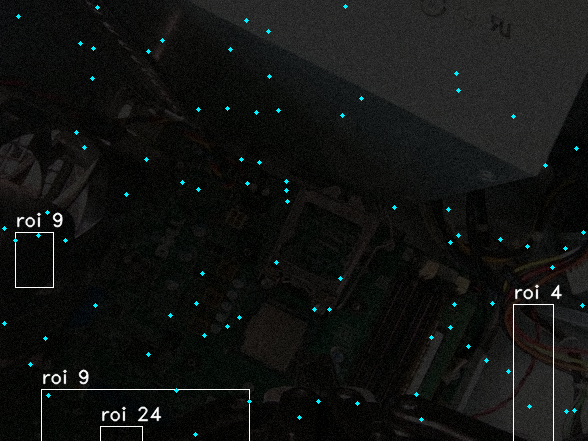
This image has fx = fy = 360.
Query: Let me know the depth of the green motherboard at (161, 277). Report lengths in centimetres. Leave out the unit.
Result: 22.3
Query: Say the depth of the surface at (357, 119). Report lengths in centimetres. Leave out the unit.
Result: 10.7
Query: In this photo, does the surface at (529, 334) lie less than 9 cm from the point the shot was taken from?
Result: no
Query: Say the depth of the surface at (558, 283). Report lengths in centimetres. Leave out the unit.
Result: 23.6
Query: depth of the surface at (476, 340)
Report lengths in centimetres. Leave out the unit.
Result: 21.7
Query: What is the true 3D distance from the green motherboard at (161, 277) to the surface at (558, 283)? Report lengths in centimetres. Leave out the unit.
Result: 25.6
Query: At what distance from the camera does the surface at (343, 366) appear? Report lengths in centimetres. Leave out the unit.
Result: 22.6
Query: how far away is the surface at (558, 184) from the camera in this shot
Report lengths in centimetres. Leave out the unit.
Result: 23.3
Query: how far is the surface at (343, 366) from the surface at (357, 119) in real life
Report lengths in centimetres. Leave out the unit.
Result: 16.8
